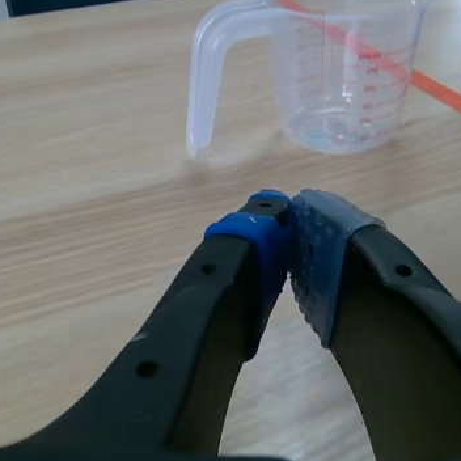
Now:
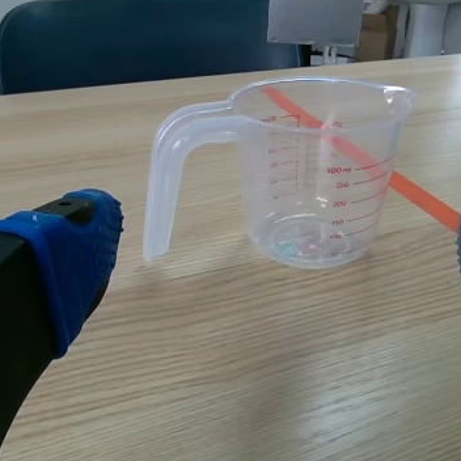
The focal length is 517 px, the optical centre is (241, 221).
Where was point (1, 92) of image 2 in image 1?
[12, 14]
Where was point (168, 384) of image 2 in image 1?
hidden
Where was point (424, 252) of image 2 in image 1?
[444, 136]
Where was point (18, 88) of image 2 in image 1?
[28, 9]
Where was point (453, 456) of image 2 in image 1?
out of view
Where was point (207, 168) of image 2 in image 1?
[232, 74]
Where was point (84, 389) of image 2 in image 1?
[156, 257]
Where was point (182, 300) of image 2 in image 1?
[229, 185]
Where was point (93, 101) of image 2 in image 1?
[109, 18]
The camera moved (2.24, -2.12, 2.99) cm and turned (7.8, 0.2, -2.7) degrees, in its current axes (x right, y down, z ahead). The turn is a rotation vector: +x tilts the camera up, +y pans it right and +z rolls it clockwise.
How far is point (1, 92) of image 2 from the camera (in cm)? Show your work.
Same point in image 1: (12, 14)
Lens distortion: small
Corrected for the turn = (12, 14) rotated by (-7.8, -0.2, 2.7) degrees = (28, 82)
Disparity in x = 28 − 1 = 27 px
Pixels from centre = 28 − 241 = -213 px
Depth = (focal length × move right − pixels from centre × move ahead) ÷ disparity = (517 × 2.24 − (-213) × 2.99) ÷ 27 = (1158.08 − (-636.87)) ÷ 27 = 1794.95 ÷ 27 = 66.5 cm
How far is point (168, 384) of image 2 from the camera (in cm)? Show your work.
Same point in image 1: hidden, so can't triangulate
Estimated depth ≈ 21.8 cm
